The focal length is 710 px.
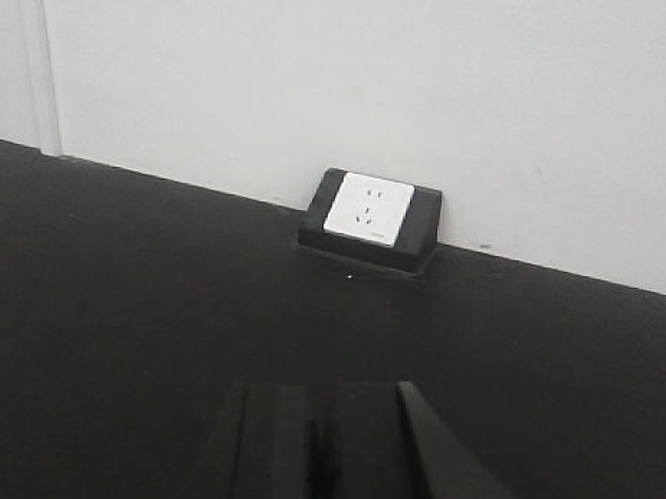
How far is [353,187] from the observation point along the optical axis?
2.691 ft

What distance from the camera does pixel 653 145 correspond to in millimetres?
713

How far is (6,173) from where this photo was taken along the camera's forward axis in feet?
3.05

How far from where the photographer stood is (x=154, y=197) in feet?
2.93

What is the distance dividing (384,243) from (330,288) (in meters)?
0.09

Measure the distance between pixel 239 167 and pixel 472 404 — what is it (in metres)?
0.46

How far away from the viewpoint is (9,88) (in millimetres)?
992

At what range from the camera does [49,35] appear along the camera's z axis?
927 millimetres

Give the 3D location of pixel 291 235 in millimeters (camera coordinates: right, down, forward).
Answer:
(-49, -17, 829)

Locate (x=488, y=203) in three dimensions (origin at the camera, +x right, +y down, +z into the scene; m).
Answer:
(0.175, -0.052, 0.802)

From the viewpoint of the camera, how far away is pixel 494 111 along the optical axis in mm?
757

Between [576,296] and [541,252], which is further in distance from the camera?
[541,252]

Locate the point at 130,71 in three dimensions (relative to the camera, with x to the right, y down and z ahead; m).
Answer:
(-0.259, -0.229, 0.905)

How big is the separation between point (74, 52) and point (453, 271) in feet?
1.86

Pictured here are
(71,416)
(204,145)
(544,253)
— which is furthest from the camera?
(204,145)

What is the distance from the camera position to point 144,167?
0.96m

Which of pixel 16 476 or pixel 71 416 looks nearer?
pixel 16 476

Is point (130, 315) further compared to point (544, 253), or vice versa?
point (544, 253)

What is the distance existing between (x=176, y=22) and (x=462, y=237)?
42.9 centimetres

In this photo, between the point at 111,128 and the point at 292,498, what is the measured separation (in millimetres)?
933

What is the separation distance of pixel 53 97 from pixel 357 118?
0.44 m

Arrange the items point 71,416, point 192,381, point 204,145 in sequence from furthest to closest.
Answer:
1. point 204,145
2. point 192,381
3. point 71,416

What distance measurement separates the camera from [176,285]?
0.71 m
